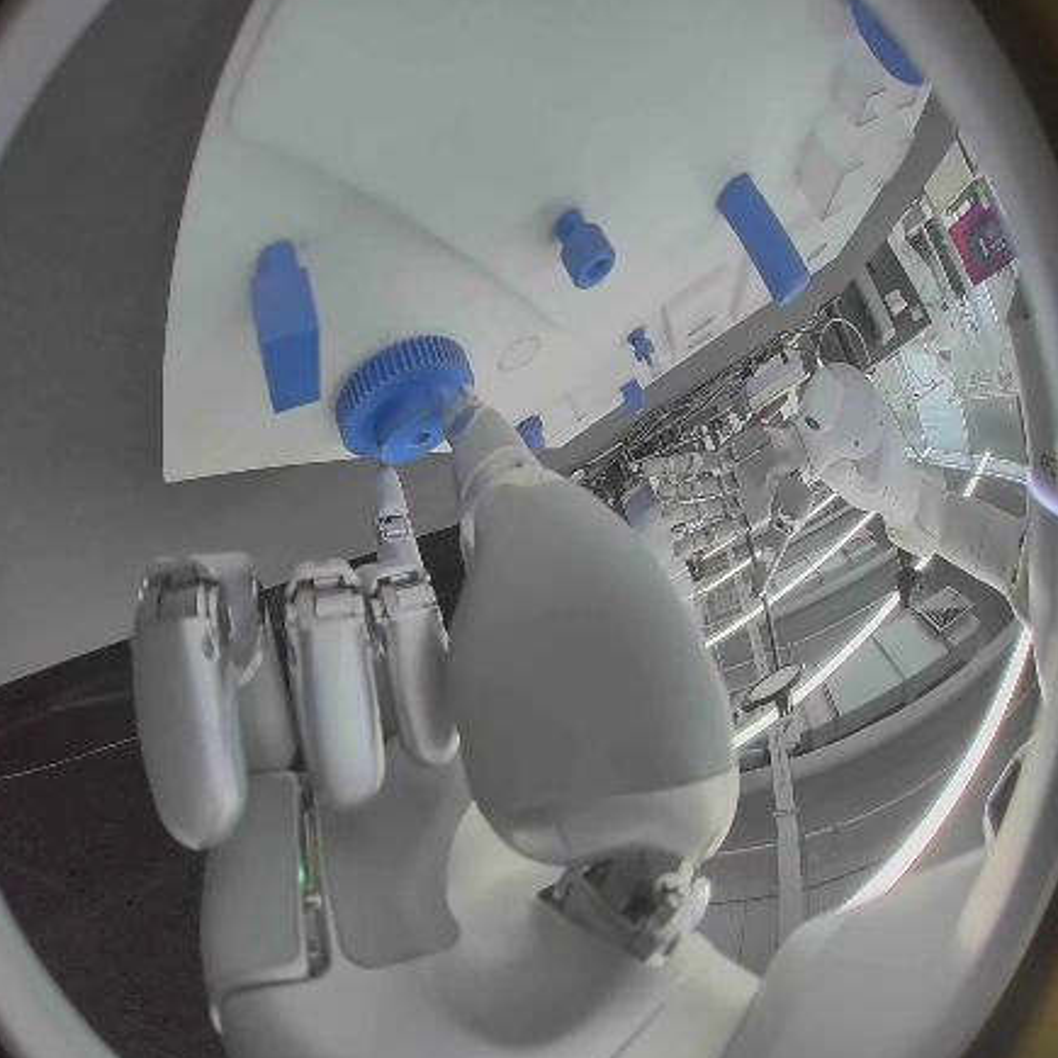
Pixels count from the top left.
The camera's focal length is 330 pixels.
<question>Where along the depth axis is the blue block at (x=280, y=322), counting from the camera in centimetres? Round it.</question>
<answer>5 centimetres</answer>
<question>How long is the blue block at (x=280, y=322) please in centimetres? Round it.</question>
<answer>3 centimetres</answer>
